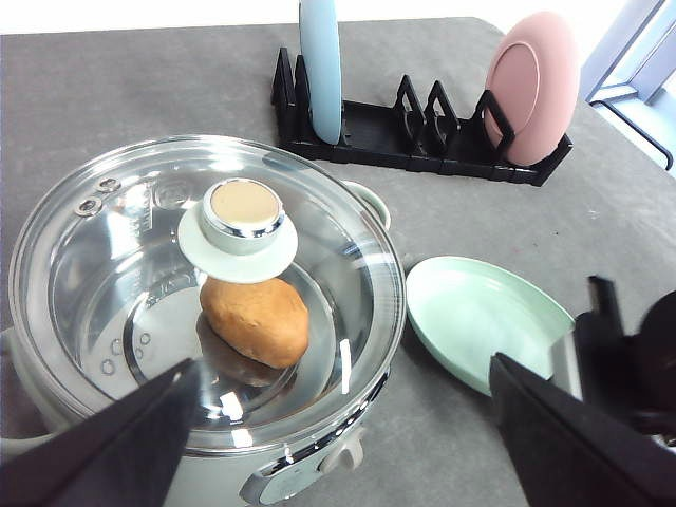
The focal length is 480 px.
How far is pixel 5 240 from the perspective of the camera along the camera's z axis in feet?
1.423

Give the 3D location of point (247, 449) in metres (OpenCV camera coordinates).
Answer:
(-0.054, 0.101, 0.248)

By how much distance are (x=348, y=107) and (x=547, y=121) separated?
27.3 centimetres

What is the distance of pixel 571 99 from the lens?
0.604 metres

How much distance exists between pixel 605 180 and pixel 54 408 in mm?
830

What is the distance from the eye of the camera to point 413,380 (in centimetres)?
46.4

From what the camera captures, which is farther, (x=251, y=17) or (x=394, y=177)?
(x=251, y=17)

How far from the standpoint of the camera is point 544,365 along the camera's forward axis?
1.693ft

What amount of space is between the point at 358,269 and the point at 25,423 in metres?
0.269

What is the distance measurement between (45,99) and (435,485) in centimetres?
58.6

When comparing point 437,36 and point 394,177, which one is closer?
point 394,177

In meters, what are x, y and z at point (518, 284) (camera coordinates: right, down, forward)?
(0.197, 0.038, 0.570)

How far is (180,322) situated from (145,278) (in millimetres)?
46

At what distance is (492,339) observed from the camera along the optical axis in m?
0.521

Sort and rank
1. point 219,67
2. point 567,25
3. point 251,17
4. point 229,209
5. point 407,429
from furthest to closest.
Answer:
point 251,17 → point 219,67 → point 567,25 → point 407,429 → point 229,209

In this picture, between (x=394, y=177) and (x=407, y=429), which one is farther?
(x=394, y=177)

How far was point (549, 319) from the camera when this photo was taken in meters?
0.562

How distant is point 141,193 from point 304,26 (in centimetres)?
27.7

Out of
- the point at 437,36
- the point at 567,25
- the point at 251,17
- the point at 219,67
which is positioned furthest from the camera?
the point at 437,36

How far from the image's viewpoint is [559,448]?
0.093 m

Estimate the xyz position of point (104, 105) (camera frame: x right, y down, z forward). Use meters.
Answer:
(-0.298, -0.178, 0.580)

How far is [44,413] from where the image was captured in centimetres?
25.3

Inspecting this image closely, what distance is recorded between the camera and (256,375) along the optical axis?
0.388 meters
